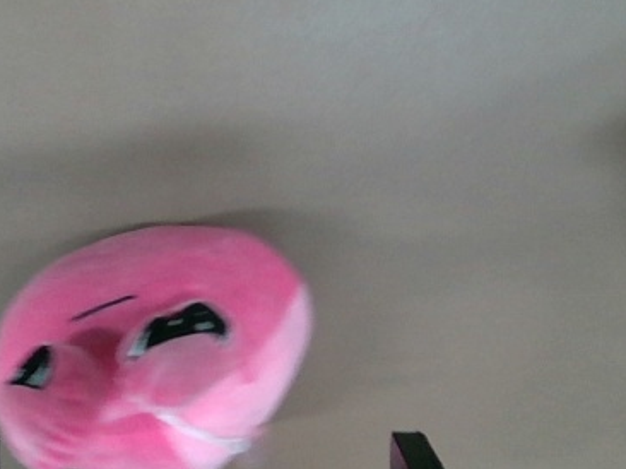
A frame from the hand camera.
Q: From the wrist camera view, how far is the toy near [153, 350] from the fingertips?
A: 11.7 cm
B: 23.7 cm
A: A
